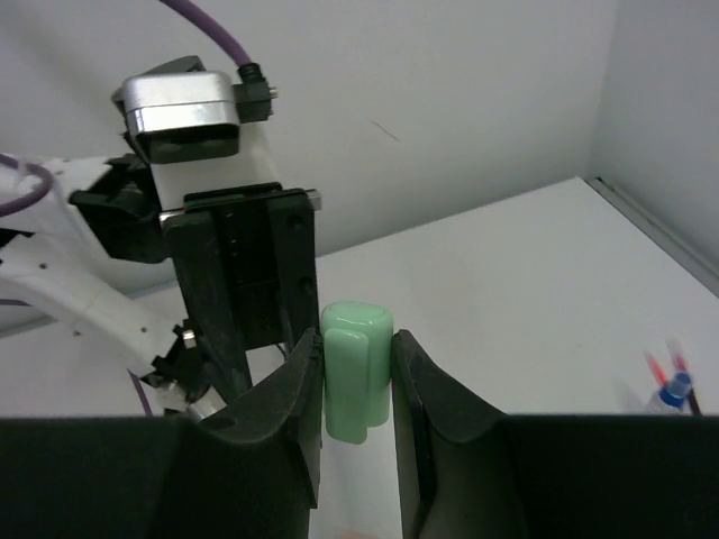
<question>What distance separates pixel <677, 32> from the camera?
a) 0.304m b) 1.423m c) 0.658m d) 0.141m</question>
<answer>c) 0.658m</answer>
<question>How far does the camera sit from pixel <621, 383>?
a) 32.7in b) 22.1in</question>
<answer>b) 22.1in</answer>
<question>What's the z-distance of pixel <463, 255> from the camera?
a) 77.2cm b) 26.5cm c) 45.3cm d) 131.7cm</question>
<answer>a) 77.2cm</answer>
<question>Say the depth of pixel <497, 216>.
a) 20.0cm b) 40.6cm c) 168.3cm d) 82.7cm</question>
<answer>d) 82.7cm</answer>
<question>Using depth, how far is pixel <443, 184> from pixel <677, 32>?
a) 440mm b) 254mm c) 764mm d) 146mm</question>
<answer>a) 440mm</answer>
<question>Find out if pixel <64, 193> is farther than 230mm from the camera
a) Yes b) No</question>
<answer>a) Yes</answer>
